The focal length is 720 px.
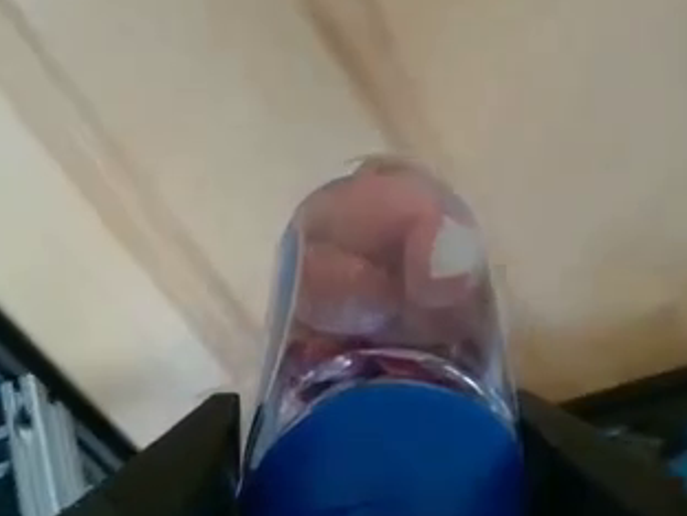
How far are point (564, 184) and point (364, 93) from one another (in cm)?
6.5

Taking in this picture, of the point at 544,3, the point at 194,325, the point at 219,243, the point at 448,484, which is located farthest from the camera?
the point at 194,325

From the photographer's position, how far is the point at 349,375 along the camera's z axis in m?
0.085

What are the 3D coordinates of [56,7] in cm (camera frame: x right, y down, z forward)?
(-8.1, -7.0, 20.2)

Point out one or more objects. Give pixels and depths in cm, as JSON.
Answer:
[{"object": "blue bottle", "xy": [377, 431], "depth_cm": 8.0}]

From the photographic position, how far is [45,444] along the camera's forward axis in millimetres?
276

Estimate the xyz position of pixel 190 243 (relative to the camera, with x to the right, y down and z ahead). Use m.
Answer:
(-0.052, -0.005, 0.240)

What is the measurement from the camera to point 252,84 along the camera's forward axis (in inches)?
8.20

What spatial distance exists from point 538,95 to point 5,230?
182 millimetres

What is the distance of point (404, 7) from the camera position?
7.60 inches

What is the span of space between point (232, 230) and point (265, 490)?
0.161m

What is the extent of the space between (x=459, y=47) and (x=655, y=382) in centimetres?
14.2

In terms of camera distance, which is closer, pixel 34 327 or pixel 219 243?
pixel 219 243

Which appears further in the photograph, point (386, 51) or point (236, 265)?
point (236, 265)

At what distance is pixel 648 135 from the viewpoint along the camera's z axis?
20.5 cm

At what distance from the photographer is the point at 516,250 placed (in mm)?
229

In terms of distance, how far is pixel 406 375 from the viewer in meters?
0.084

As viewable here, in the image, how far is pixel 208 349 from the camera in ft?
0.875
